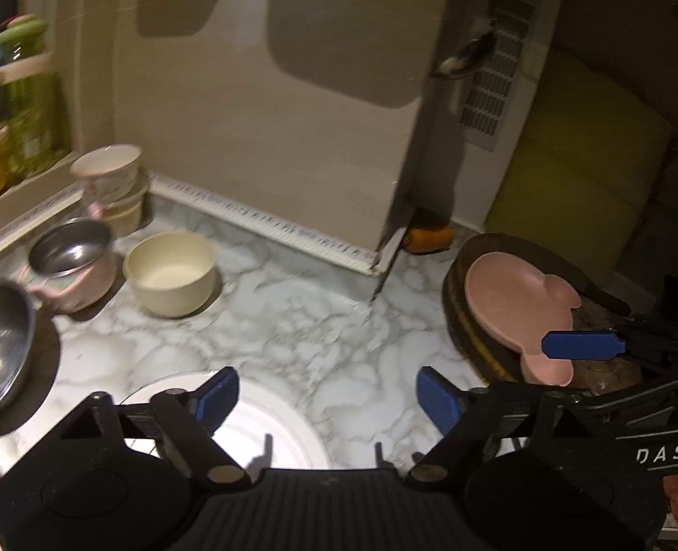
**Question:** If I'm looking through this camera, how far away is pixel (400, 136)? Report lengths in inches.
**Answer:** 13.5 in

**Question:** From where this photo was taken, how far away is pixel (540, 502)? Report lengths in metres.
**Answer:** 0.044 m

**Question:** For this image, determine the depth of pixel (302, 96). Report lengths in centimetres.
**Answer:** 35.3 cm

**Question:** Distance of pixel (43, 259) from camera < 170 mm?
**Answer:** no

